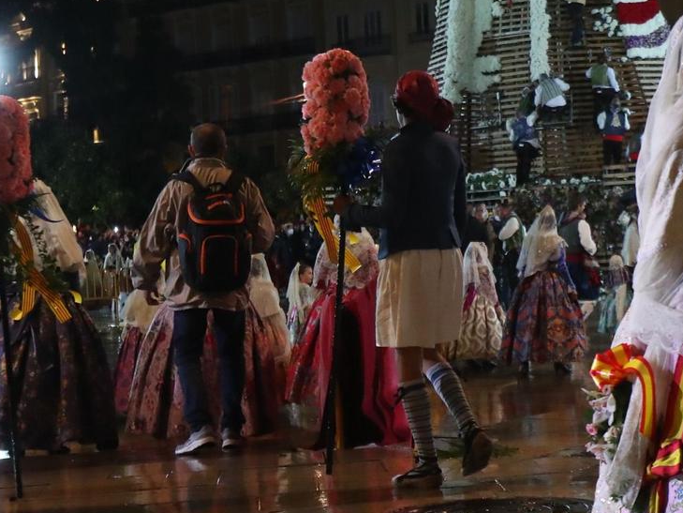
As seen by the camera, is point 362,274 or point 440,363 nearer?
point 440,363

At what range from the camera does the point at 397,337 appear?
23.5 ft

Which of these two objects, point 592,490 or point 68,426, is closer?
point 592,490

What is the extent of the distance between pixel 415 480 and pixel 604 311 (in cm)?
1083

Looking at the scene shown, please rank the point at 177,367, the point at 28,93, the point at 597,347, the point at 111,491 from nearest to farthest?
the point at 111,491 < the point at 177,367 < the point at 597,347 < the point at 28,93

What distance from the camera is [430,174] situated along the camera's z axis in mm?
7308

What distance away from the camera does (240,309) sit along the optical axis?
9.19 metres

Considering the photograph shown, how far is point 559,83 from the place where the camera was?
16888mm

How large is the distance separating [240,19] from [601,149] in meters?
42.7

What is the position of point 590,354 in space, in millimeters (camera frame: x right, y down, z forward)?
(2252, 899, 14260)

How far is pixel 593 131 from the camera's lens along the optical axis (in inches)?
677

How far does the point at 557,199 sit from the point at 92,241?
61.1ft

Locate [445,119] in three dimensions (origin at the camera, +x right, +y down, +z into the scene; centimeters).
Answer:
(49, -64, 740)

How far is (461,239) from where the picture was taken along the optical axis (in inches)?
294

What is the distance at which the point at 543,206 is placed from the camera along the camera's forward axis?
1417cm

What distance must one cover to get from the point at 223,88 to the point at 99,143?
55.3 feet

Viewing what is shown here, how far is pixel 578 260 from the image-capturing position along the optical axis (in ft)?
55.5

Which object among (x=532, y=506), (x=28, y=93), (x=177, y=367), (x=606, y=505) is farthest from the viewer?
(x=28, y=93)

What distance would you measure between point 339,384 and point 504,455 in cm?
119

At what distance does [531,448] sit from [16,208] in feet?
9.71

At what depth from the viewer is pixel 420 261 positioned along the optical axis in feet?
23.7

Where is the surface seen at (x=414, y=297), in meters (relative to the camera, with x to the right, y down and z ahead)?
(0.33, 0.19, 7.18)
